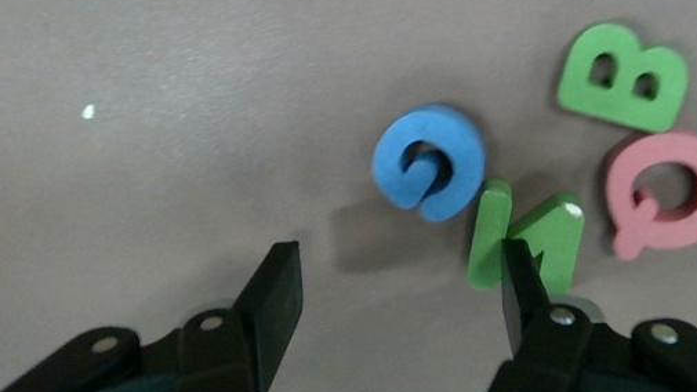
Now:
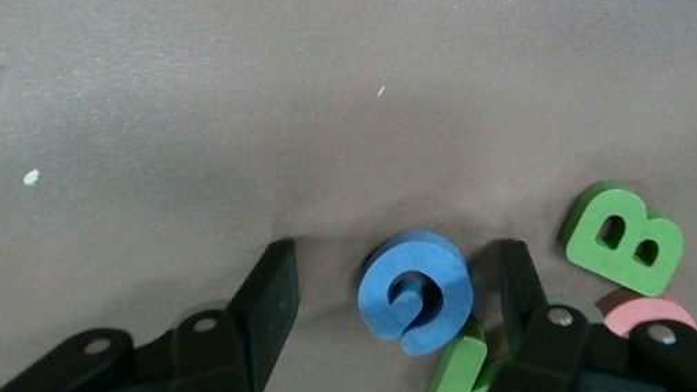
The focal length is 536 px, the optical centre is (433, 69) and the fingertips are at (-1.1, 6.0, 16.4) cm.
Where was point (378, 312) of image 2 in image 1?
[394, 182]
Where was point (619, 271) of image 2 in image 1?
[618, 110]
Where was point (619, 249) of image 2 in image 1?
[614, 87]
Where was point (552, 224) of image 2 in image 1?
[547, 75]
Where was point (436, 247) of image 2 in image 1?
[440, 117]
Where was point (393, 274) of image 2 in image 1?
[402, 145]
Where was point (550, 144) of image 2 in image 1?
out of view
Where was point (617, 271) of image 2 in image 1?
[617, 111]
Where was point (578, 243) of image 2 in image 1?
[571, 88]
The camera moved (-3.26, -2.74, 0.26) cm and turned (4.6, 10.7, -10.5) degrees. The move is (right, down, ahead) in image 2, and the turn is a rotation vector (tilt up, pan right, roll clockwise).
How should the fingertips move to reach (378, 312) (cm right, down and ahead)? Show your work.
In image 1: (394, 182)
Lens distortion: small
Without the rotation = (394, 182) rotated by (-4.6, -10.7, 10.5) degrees = (264, 214)
Shift in x = 264 - 378 = -114 px
Pixels from centre = 264 - 433 = -169 px
Depth = (focal length * move right - pixels from centre * move ahead) / shift = (536 * (-3.26) - (-169) * 0.26) / (-114) = (-1747.36 - (-43.94)) / (-114) = -1703.42 / (-114) = 14.9 cm
Right of the camera = (x - centre x) * depth / focal length = (378 - 433) * 14.9 / 536 = -1.5 cm
Down from the camera = (y - centre y) * depth / focal length = (312 - 69) * 14.9 / 536 = 6.8 cm
Offset = (right, down, depth) - fingertips = (-1.5, 6.8, 14.9) - (-1.1, 6.0, 16.4) = (-0.4, 0.8, -1.5) cm
If I closed now, would that point be between the fingertips? yes
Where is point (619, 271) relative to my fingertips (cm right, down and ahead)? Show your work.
In image 1: (618, 110)
Lens distortion: small
Without the rotation = (618, 110) rotated by (-4.6, -10.7, 10.5) degrees = (500, 174)
Shift in x = 500 - 619 = -119 px
Pixels from centre = 500 - 433 = 67 px
Depth = (focal length * move right - pixels from centre * move ahead) / shift = (536 * (-3.26) - 67 * 0.26) / (-119) = (-1747.36 - 17.42) / (-119) = -1764.78 / (-119) = 14.8 cm
Right of the camera = (x - centre x) * depth / focal length = (619 - 433) * 14.8 / 536 = 5.1 cm
Down from the camera = (y - centre y) * depth / focal length = (271 - 69) * 14.8 / 536 = 5.6 cm
Offset = (right, down, depth) - fingertips = (5.1, 5.6, 14.8) - (-1.1, 6.0, 16.4) = (6.2, -0.4, -1.6) cm
If I closed now, would that point be between the fingertips? no
